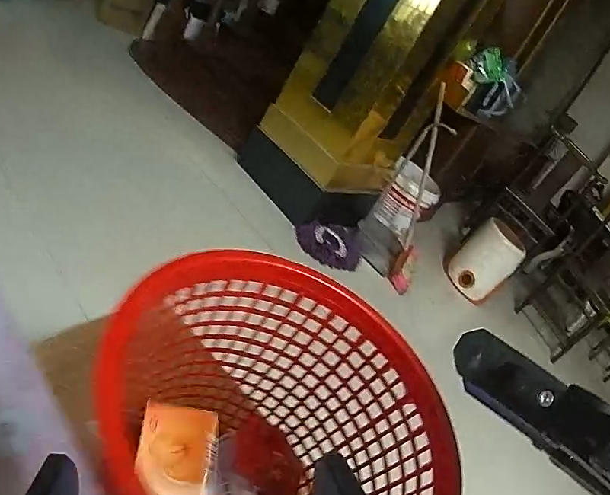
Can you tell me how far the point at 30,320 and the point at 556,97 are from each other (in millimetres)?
4420

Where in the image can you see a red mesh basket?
[238,258]

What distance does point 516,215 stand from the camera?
2710 mm

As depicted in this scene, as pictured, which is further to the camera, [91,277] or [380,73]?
[380,73]

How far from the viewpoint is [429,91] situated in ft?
6.12

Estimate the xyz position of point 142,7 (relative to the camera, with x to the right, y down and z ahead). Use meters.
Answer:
(-1.011, -1.747, 2.874)

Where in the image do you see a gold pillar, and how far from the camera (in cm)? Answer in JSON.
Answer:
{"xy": [391, 26], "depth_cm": 160.2}

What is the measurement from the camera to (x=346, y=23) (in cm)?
171.2

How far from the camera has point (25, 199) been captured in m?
1.34

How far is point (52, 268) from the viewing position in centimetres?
119.5

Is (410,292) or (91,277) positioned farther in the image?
(410,292)

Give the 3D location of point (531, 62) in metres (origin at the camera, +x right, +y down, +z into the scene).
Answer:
(1.427, -1.172, 2.491)

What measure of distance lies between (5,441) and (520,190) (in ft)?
10.32

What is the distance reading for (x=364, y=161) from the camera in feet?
6.42

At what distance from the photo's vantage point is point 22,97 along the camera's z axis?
1807 millimetres

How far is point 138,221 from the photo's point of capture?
1.53 meters

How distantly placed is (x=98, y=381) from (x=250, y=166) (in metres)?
2.00

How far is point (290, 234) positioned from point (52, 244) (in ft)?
3.19

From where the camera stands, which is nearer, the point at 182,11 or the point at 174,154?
the point at 174,154

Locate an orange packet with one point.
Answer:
(177,460)
